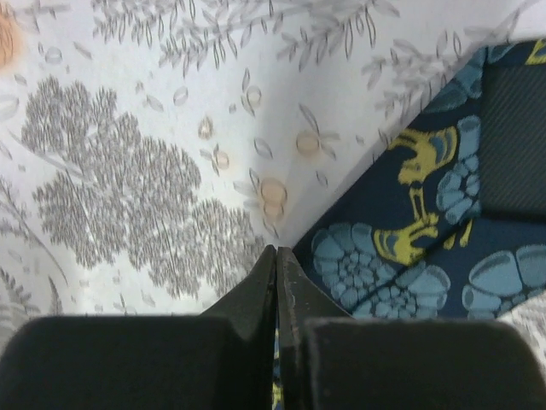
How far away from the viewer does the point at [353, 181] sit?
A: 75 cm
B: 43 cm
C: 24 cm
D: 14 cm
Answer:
D
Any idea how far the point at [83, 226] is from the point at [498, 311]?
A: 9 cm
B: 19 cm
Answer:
B
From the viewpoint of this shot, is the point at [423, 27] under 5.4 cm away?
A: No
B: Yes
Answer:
A
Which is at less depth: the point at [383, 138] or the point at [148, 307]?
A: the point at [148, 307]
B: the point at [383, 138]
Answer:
B
